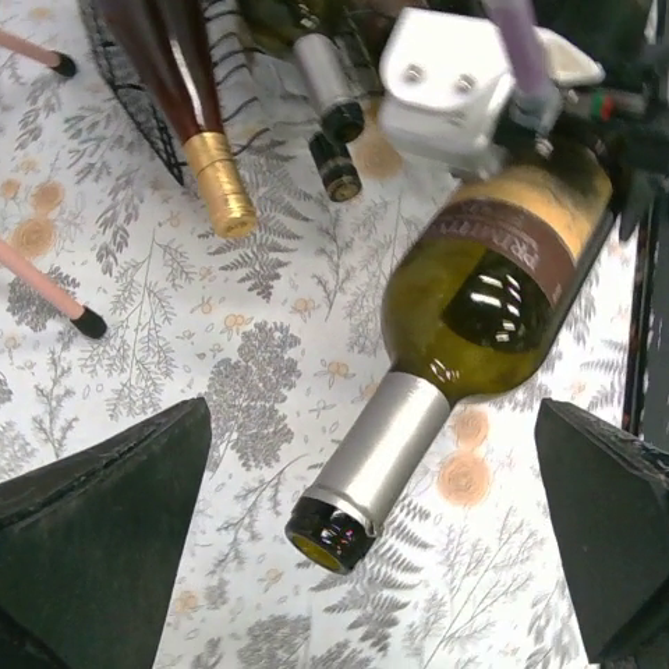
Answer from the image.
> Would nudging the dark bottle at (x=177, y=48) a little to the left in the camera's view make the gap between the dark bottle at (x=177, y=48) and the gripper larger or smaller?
larger
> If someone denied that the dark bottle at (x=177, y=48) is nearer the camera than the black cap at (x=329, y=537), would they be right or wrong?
right
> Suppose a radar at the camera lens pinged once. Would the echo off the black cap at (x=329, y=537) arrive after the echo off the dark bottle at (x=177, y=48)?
no
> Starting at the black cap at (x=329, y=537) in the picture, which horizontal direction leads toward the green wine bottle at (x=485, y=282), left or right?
right
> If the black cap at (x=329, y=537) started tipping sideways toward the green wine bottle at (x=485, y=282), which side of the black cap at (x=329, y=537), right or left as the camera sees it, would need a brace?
right
